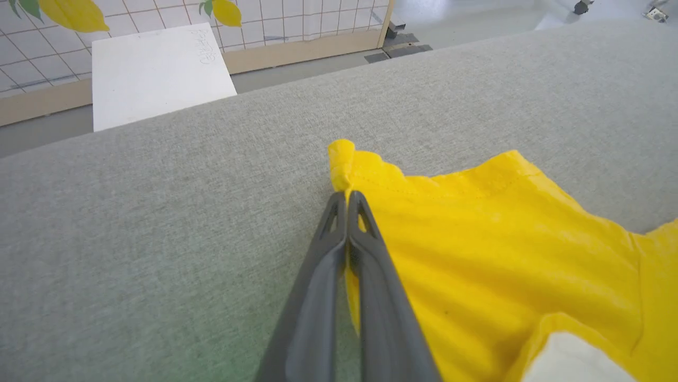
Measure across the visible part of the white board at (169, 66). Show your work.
True size ≈ 22.0 cm
Endpoints: (92, 87), (221, 53)
Apparent size = sqrt((221 - 92)^2 + (87 - 53)^2) = 133 px
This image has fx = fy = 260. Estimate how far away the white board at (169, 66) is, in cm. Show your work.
Distance from the camera = focal length * true size / apparent size = 260 * 22.0 / 133 = 43.0 cm
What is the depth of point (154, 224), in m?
0.10
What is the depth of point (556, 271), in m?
0.11
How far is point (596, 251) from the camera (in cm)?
12.0
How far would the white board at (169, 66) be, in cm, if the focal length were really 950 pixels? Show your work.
Distance from the camera = focal length * true size / apparent size = 950 * 22.0 / 133 = 157.1 cm
